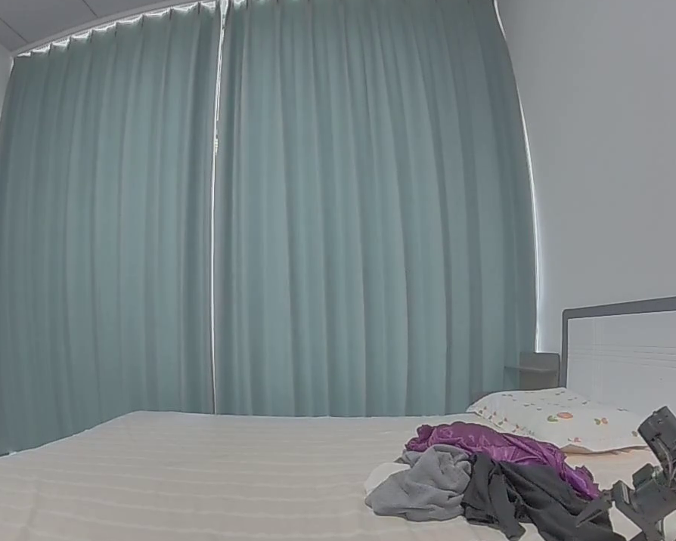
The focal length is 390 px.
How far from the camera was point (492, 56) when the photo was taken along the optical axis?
2.22 meters

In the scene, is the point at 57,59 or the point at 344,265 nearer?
the point at 344,265

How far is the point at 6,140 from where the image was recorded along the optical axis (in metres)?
2.14

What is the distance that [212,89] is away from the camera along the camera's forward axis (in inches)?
84.64

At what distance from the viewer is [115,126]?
6.991 feet

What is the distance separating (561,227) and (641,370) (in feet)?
2.74

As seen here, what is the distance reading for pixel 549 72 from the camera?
1798 mm

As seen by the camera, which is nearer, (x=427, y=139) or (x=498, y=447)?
(x=498, y=447)

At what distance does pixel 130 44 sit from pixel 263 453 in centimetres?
261.9

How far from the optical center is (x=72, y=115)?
216.3 centimetres

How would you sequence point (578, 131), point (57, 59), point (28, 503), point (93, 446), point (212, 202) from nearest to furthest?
point (28, 503)
point (93, 446)
point (578, 131)
point (212, 202)
point (57, 59)

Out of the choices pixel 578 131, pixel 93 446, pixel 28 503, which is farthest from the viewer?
pixel 578 131

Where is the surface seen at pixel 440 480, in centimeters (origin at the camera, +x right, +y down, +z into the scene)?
(19.5, 37.0, 63.1)

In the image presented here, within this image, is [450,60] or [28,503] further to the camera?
[450,60]

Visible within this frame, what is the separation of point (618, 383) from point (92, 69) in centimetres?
325.9

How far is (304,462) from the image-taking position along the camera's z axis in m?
0.93

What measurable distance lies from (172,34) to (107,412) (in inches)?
92.14

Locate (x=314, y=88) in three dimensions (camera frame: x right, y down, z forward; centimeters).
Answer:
(-11.2, -101.6, 215.4)

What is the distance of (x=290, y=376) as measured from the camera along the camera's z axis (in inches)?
73.83

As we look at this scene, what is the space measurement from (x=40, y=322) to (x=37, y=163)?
3.398 feet

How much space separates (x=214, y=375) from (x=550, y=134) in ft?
6.80

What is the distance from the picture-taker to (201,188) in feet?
6.69

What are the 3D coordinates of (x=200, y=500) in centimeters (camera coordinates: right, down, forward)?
(-26.8, 44.5, 64.7)
